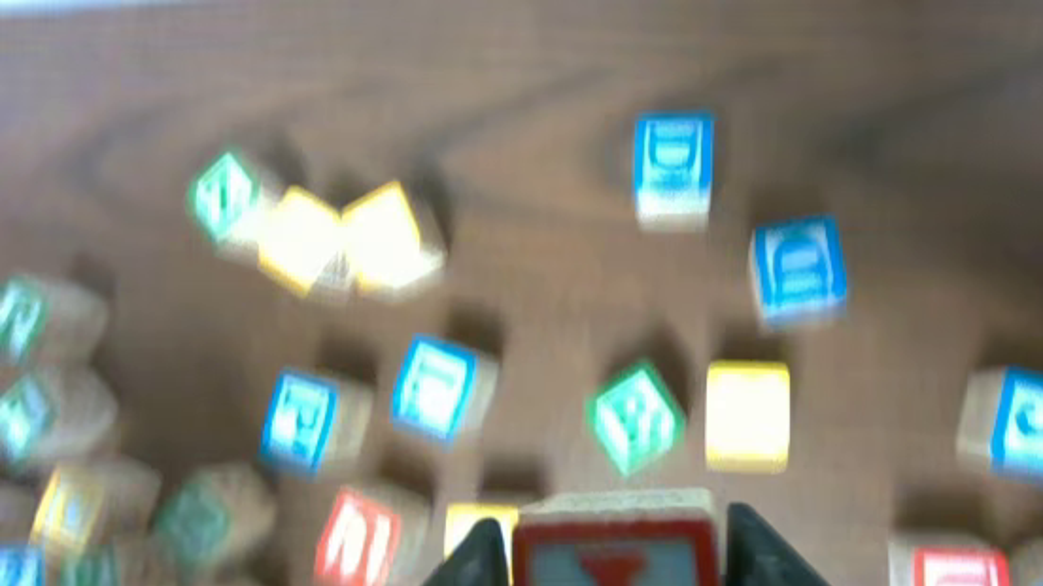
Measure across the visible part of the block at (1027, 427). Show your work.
Real size: about 3.6 cm
Edge pixels: (1018, 476), (1039, 374)
Size in pixels = sqrt((1039 - 1018)^2 + (476 - 374)^2) = 104 px
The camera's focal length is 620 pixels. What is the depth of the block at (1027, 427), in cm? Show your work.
Depth = focal length * real size / size in pixels = 620 * 3.6 / 104 = 21.5 cm
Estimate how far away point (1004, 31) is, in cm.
25.2
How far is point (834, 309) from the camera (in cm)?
25.3
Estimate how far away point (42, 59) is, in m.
0.339
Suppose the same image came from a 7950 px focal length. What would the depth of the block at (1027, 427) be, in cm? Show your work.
Depth = focal length * real size / size in pixels = 7950 * 3.6 / 104 = 275.2 cm
